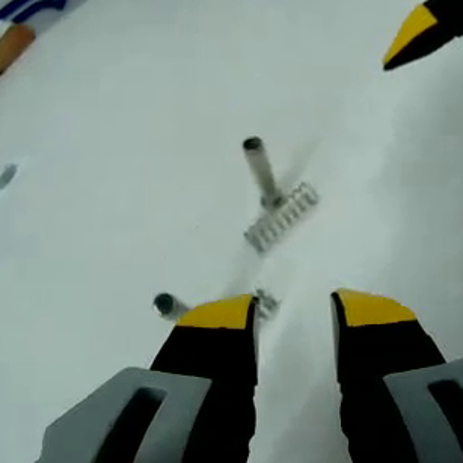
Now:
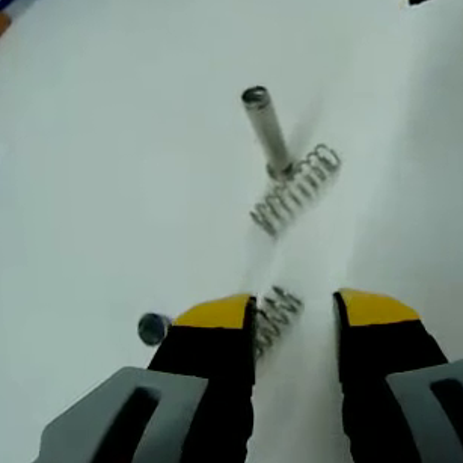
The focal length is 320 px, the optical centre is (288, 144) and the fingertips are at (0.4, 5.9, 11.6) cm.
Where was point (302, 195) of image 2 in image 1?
[286, 222]
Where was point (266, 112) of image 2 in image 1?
[260, 157]
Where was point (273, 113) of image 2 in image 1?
[266, 158]
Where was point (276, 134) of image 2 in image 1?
[268, 173]
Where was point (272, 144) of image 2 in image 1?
[264, 182]
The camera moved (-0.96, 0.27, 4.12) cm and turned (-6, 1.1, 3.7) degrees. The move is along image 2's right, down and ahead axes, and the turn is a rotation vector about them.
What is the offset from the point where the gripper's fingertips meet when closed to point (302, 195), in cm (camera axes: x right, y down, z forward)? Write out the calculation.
In image 1: (286, 222)
Lens distortion: small
With the camera's turn undone = (286, 222) rotated by (6, -1.1, -3.7) degrees = (284, 187)
Parallax in x = 284 - 302 = -18 px
Pixels from centre = 284 - 288 = -4 px
Depth = (focal length * move right - pixels from centre * move ahead) / parallax = (320 * (-0.96) - (-4) * 4.12) / (-18) = (-307.2 - (-16.48)) / (-18) = -290.72 / (-18) = 16.2 cm
Right of the camera = (x - centre x) * depth / focal length = (302 - 288) * 16.2 / 320 = 0.7 cm
Down from the camera = (y - centre y) * depth / focal length = (195 - 144) * 16.2 / 320 = 2.6 cm
From the fingertips = (right, down, depth) - fingertips = (0.7, 2.6, 16.2) - (0.4, 5.9, 11.6) = (0.3, -3.3, 4.6) cm
Between the fingers? no
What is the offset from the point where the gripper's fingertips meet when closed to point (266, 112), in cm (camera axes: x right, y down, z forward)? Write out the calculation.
In image 1: (260, 157)
Lens distortion: small
With the camera's turn undone = (260, 157) rotated by (6, -1.1, -3.7) degrees = (254, 125)
Parallax in y = 125 - 112 = 13 px
Pixels from centre = 125 - 144 = -19 px
Depth = (focal length * move down - pixels from centre * move ahead) / parallax = (320 * 0.27 - (-19) * 4.12) / 13 = (86.4 - (-78.28)) / 13 = 164.68 / 13 = 12.7 cm
Right of the camera = (x - centre x) * depth / focal length = (266 - 288) * 12.7 / 320 = -0.9 cm
Down from the camera = (y - centre y) * depth / focal length = (112 - 144) * 12.7 / 320 = -1.3 cm
From the fingertips = (right, down, depth) - fingertips = (-0.9, -1.3, 12.7) - (0.4, 5.9, 11.6) = (-1.3, -7.2, 1.1) cm
Between the fingers? no
